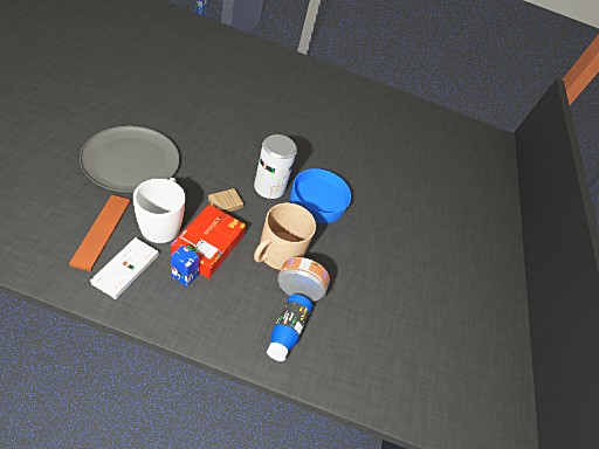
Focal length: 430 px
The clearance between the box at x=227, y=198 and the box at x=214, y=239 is 0.013 meters.
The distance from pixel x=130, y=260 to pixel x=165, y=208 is 0.122 meters.
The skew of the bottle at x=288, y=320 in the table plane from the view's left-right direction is 68 degrees.
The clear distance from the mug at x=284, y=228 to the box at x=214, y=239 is 0.033 meters.
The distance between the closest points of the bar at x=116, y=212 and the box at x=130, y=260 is 0.017 meters.
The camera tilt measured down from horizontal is 50 degrees.
